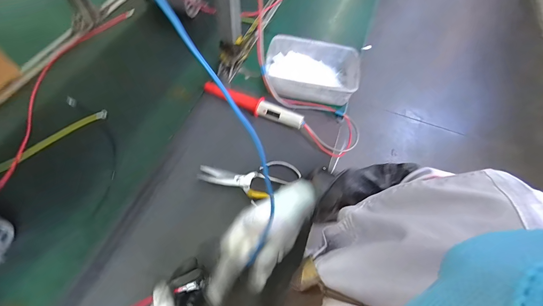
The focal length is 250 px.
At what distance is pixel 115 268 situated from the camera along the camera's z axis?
426mm

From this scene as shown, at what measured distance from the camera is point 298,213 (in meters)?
0.337

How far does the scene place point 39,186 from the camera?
497 millimetres

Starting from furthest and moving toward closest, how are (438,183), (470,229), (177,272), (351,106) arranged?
(351,106) → (177,272) → (438,183) → (470,229)

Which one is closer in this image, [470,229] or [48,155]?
[470,229]

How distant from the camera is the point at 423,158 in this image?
60.95 inches

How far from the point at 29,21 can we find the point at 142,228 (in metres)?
0.598

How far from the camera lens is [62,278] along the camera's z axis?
41.7 centimetres

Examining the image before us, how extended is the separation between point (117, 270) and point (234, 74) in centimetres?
49.1

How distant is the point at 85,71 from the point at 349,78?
2.235ft

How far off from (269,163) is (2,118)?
0.607 metres

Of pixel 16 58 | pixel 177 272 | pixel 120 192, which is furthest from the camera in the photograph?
pixel 16 58

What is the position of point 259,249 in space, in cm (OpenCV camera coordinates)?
(-1.5, 11.4, 30.0)

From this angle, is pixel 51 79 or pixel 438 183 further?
pixel 51 79

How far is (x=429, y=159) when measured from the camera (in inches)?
61.32

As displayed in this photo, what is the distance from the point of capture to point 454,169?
1.615 m

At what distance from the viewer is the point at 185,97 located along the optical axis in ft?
2.040

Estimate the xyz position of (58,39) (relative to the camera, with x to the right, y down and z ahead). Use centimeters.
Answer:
(-56.1, -29.8, 67.2)

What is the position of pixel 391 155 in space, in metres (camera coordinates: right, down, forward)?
(0.679, 0.015, 1.448)

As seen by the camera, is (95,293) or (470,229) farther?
(95,293)

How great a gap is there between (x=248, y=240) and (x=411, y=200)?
0.185m

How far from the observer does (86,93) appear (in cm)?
61.1

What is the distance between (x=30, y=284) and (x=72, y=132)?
304 mm
